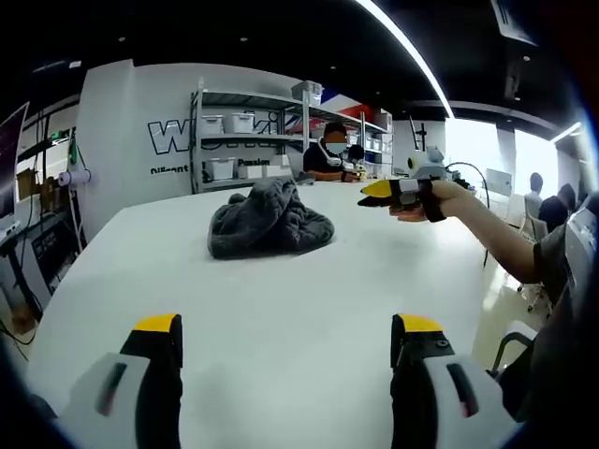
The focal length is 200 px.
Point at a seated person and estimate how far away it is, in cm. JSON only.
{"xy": [328, 154], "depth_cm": 166.6}
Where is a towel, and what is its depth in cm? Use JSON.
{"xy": [270, 222], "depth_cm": 30.5}
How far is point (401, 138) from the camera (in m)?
5.245
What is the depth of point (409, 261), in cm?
29.0
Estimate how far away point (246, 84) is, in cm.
239.3
